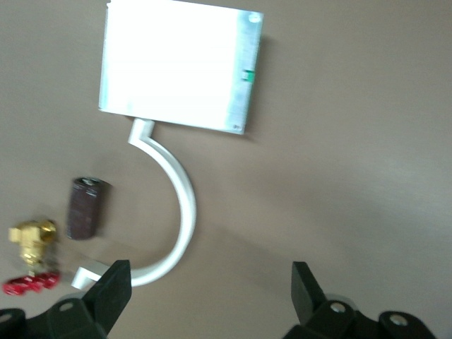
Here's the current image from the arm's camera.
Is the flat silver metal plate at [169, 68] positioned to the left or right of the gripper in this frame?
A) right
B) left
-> B) left
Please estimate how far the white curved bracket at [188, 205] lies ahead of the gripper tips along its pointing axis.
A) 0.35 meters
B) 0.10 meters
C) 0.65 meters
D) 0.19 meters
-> B) 0.10 meters
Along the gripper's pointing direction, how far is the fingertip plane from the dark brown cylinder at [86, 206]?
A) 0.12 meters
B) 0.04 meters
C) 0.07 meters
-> A) 0.12 meters
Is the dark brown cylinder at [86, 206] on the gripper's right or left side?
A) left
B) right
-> A) left
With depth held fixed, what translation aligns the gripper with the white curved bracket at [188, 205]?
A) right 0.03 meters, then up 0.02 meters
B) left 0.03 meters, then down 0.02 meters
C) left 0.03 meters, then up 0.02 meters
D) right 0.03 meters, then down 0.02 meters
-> C) left 0.03 meters, then up 0.02 meters
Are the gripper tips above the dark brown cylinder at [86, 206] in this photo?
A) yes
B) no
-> B) no
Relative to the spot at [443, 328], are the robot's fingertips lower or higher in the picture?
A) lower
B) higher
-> B) higher
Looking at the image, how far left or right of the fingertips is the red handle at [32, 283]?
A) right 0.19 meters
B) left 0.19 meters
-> B) left 0.19 meters
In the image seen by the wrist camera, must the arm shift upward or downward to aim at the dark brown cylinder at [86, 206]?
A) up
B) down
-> A) up
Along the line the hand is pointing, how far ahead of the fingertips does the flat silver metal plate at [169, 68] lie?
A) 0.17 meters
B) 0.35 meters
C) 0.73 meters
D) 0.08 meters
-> D) 0.08 meters
